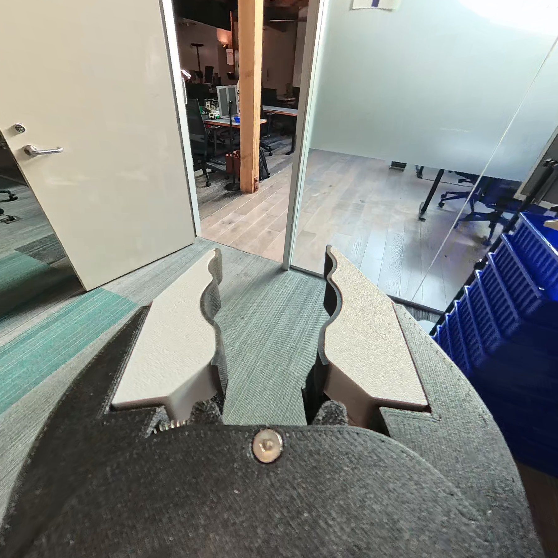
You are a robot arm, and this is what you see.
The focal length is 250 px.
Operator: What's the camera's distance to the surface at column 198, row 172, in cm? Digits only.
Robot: 375.2
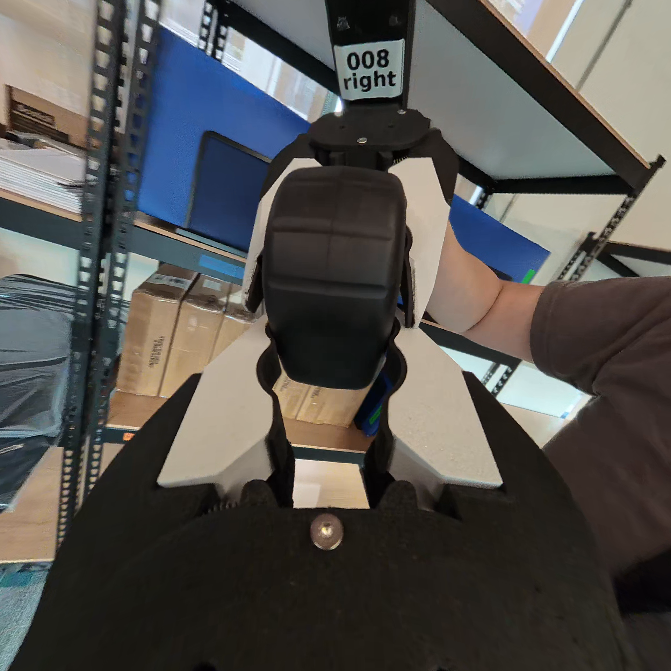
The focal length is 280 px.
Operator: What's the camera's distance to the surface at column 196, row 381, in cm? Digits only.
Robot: 8.9
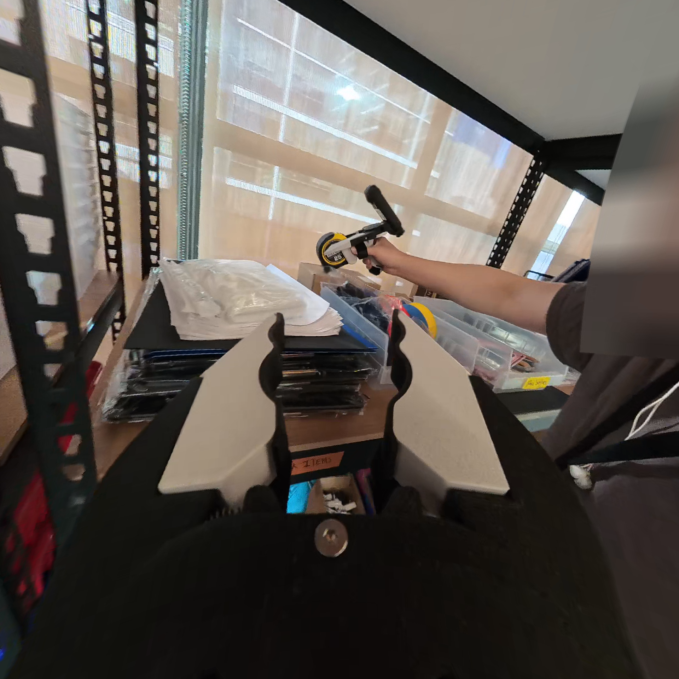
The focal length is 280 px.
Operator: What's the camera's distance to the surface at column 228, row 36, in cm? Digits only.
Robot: 59.9
